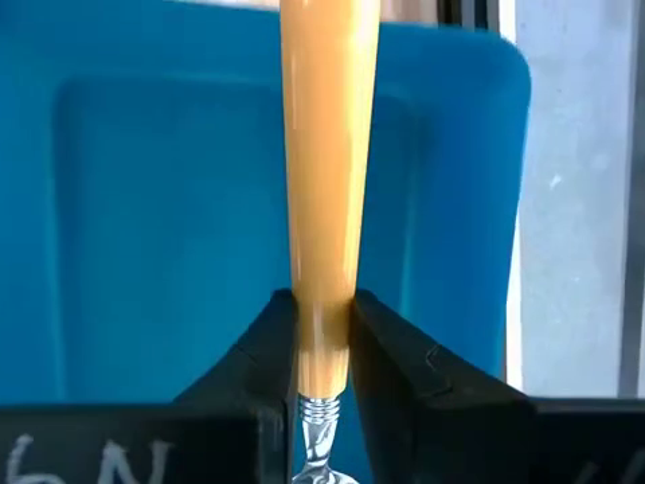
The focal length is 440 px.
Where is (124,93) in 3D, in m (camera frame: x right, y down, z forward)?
(-0.085, -0.064, 0.180)

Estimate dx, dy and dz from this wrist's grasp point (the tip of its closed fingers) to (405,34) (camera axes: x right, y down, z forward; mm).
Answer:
(25, -87, 37)

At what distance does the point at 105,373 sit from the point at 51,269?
0.05 meters

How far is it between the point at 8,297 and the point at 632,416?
7.41 inches

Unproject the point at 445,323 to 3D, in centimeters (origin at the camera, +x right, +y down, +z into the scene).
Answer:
(5.3, 3.5, 19.6)

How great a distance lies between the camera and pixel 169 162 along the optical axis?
19.1cm

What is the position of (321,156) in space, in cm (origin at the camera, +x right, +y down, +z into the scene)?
(0.0, -1.8, 9.2)

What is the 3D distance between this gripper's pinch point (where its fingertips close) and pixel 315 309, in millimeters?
6

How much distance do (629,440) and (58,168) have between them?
203 mm

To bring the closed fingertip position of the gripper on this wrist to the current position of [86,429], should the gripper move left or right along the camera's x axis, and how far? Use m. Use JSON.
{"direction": "left", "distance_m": 0.021}

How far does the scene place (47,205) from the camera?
0.18 meters

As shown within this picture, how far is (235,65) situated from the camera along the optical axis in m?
0.18

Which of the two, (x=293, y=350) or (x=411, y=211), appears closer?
(x=293, y=350)

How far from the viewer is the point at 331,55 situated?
0.275 feet

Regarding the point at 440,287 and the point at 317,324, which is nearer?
the point at 317,324

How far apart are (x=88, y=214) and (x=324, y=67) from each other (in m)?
0.15

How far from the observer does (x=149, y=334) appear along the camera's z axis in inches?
7.90

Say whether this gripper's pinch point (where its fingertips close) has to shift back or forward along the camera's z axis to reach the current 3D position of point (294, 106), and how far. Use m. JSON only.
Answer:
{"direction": "back", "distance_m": 0.020}

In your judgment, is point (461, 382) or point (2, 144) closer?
point (461, 382)

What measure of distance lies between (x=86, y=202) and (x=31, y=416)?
0.17 metres

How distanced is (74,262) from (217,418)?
183 mm

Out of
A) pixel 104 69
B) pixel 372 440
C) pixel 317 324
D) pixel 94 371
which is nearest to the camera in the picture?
pixel 372 440

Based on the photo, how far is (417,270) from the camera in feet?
0.72

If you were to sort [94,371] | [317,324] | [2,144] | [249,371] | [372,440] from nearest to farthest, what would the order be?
[249,371] < [372,440] < [317,324] < [2,144] < [94,371]

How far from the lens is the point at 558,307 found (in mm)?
1240

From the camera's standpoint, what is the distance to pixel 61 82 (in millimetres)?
171

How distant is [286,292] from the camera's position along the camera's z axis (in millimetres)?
106
